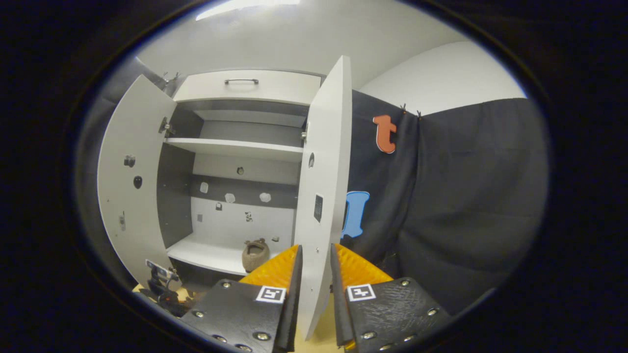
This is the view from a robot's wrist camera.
In this picture, how far from the camera is the surface at column 217, row 191?
Answer: 0.620 meters.
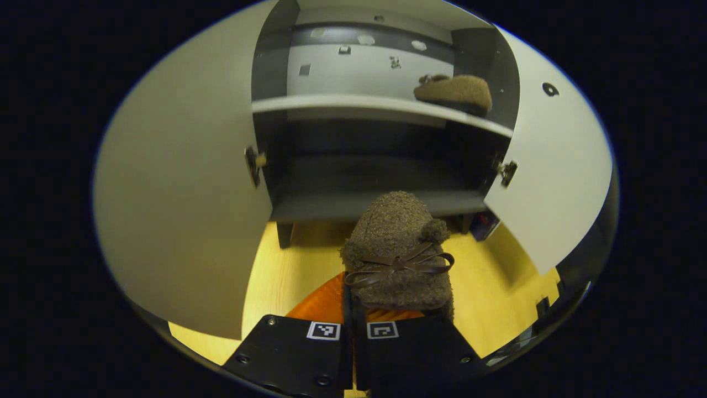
In this picture, how far from the camera is the wooden floor at column 276, row 276?
Answer: 0.286 meters.
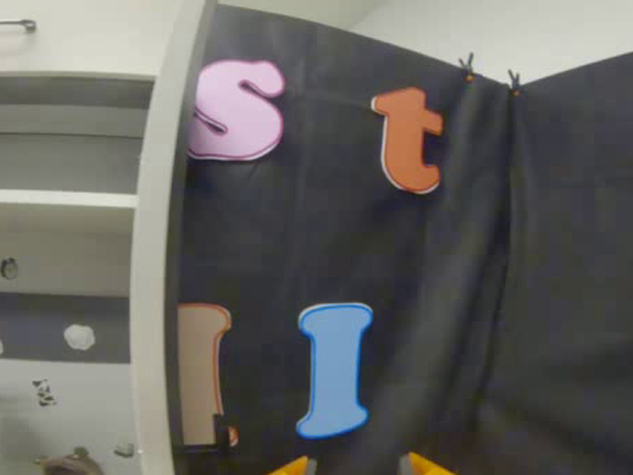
In this picture, how far from the camera is the surface at column 83, row 468?
Answer: 0.475 meters.
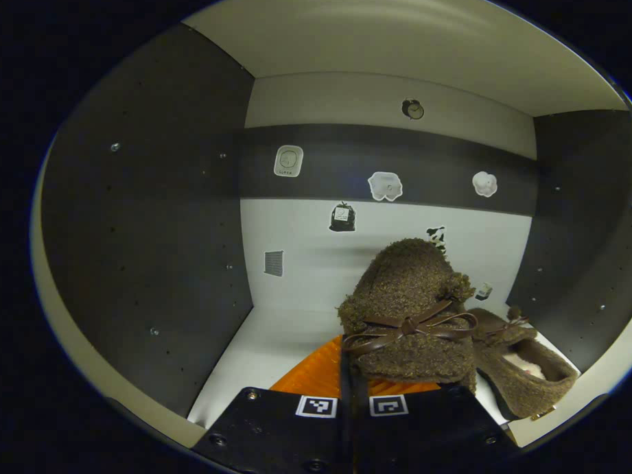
In this picture, how far from the camera is the surface at column 352, row 121?
Answer: 0.221 meters.
